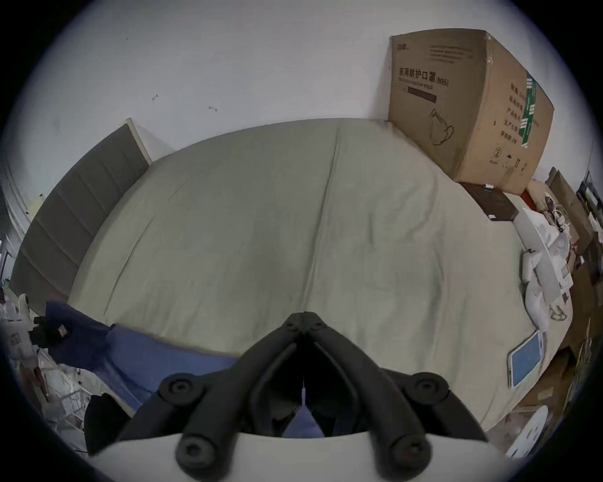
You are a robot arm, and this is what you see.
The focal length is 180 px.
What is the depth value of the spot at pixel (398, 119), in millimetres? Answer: 650
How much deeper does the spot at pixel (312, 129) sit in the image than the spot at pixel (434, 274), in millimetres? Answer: 423
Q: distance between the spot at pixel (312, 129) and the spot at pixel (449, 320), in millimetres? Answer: 775
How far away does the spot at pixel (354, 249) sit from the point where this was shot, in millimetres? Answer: 283
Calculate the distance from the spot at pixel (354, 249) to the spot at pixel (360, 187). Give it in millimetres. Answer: 176
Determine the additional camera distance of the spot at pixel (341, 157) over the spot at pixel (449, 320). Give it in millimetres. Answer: 283
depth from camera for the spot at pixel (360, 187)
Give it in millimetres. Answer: 382
